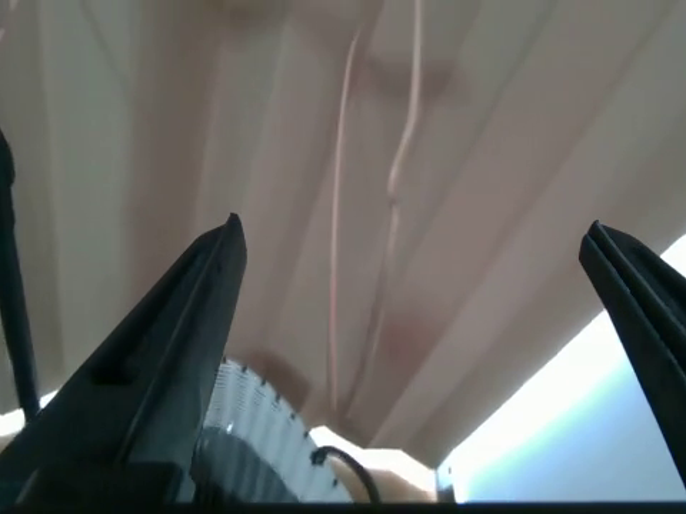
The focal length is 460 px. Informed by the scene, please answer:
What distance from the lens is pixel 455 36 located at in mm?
513

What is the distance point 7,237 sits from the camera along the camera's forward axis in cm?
40.9

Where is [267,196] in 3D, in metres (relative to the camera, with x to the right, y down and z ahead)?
(-0.105, -0.086, 0.672)

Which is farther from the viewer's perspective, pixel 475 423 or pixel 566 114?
pixel 475 423

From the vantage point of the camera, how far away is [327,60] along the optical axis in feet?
1.732

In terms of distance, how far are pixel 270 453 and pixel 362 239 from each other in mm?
349

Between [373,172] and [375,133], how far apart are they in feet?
0.207

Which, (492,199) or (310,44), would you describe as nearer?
(310,44)

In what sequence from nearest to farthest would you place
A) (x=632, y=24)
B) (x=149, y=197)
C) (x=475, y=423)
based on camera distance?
(x=632, y=24), (x=149, y=197), (x=475, y=423)

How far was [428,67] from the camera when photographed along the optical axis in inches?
21.24

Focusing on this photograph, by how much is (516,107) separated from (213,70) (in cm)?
37.3

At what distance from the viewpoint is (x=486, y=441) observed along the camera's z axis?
1002 millimetres

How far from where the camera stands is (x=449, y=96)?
56.9 cm

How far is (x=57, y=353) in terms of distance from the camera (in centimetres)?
88.5

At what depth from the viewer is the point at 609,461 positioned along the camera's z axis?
70.1 centimetres

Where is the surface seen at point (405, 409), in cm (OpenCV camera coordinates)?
(14.3, 34.6, 104.4)

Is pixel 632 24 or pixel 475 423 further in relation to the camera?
pixel 475 423

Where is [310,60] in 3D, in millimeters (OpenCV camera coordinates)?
(-35, -222, 527)

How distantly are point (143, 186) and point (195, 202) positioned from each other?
0.220 ft

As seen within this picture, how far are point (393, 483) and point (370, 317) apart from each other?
486 mm

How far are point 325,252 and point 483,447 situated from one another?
60.1 centimetres

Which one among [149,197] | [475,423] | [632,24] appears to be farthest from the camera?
[475,423]

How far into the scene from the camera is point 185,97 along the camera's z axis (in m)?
0.553
